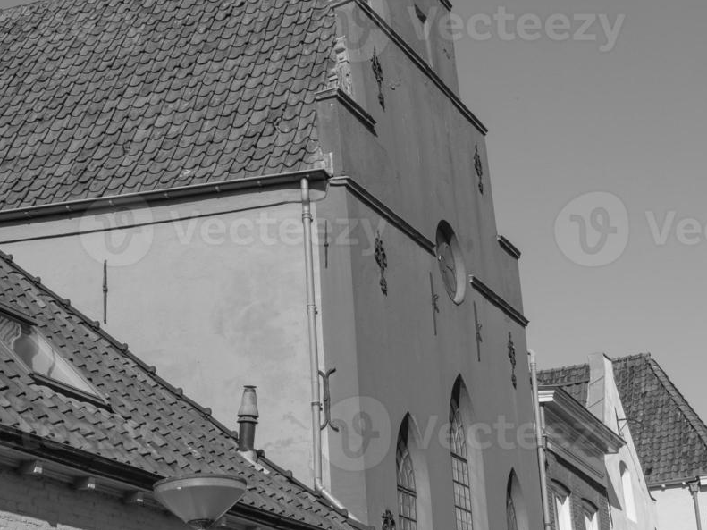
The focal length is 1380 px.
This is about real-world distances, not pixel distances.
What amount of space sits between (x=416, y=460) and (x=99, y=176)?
17.6 ft

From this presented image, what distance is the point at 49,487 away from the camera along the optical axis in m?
9.93

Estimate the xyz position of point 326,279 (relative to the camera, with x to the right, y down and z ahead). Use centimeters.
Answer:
(-31, 17, 1598)

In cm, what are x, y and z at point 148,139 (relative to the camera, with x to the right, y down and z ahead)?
(-264, -161, 1772)

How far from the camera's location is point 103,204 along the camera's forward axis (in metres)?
16.9

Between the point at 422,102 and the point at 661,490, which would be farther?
the point at 661,490

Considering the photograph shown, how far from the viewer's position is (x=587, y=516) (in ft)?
84.1

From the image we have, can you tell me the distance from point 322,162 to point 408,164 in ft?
9.09

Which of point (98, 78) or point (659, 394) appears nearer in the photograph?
point (98, 78)

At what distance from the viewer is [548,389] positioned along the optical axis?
2338cm

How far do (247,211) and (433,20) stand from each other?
6.50 meters

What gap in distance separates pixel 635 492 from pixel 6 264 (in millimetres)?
18502

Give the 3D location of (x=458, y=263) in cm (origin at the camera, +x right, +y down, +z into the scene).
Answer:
(156, -3, 2037)

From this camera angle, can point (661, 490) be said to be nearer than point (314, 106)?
No

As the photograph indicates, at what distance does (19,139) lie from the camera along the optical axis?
1864cm

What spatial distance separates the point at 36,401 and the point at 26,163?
8074 millimetres

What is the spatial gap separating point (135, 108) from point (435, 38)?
210 inches

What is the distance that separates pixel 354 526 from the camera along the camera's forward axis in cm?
1475

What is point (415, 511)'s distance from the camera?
1704 cm

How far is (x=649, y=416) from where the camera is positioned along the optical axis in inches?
1422

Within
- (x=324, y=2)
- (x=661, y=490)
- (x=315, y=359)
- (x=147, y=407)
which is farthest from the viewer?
(x=661, y=490)

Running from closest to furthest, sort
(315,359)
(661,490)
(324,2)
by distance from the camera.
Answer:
(315,359), (324,2), (661,490)

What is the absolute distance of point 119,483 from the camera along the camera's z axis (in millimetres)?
10457
